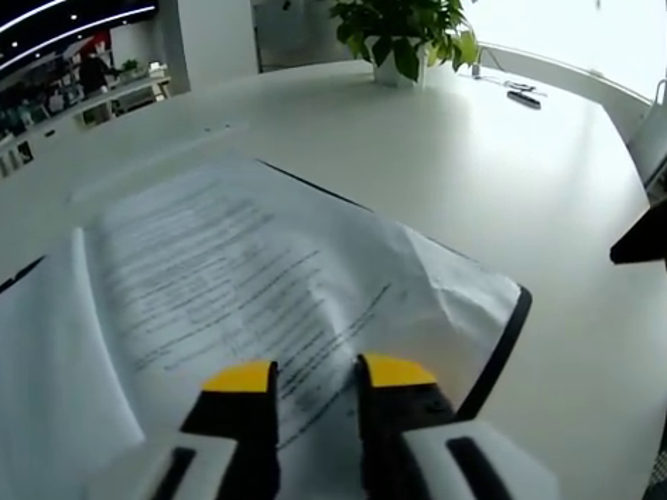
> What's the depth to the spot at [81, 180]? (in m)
0.327 m.
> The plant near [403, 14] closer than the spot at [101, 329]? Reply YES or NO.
NO.
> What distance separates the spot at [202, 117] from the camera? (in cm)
49.1 cm.
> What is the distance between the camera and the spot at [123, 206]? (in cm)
It's about 22.8 cm away.
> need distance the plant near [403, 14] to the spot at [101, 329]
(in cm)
It comes to 71.4 cm.
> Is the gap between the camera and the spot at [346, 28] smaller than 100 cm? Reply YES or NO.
YES.
